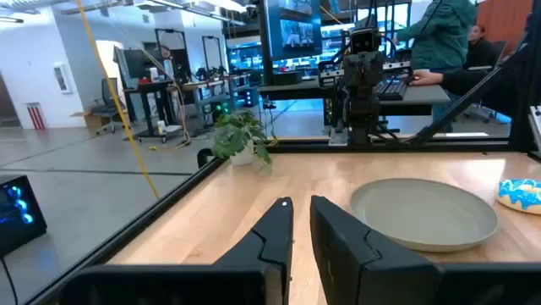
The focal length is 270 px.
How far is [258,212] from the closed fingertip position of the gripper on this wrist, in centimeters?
38.6

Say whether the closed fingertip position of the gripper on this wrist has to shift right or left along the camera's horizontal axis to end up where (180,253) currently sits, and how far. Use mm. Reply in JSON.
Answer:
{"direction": "left", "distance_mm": 143}

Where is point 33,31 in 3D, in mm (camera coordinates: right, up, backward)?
(-3883, 1998, -4397)

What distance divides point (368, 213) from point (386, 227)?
3.9cm

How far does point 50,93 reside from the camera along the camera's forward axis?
4735 millimetres

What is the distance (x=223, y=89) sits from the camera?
15.153 ft

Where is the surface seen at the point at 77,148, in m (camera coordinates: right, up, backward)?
(-2.968, 0.098, -4.118)

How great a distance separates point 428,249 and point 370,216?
100 mm

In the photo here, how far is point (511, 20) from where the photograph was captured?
218.6 centimetres

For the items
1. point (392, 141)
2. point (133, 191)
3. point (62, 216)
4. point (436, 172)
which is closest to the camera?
point (436, 172)

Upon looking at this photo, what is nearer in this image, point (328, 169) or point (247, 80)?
point (328, 169)

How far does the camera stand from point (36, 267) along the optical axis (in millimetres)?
1601

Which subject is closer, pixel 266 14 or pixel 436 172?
pixel 436 172

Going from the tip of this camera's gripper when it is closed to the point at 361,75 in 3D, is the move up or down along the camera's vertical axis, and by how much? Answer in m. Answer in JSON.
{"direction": "up", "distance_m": 0.172}

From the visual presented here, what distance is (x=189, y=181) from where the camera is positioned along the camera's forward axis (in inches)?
23.93

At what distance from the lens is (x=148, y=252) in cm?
40.1

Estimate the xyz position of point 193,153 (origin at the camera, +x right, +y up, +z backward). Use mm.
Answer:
(-988, 17, -3438)

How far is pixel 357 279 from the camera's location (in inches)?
2.38

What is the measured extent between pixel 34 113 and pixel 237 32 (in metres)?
3.97

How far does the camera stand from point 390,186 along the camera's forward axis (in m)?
0.49

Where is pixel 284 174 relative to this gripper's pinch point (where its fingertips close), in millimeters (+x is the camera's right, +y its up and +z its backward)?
(17, -26, -522)

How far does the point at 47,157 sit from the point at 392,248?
4.91 m

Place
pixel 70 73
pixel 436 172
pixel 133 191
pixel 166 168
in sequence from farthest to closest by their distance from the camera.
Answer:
pixel 70 73 > pixel 166 168 > pixel 133 191 > pixel 436 172

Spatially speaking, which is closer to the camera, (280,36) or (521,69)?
(521,69)

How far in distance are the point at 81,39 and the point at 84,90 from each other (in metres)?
0.86

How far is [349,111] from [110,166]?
3309 millimetres

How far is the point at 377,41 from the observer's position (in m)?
0.56
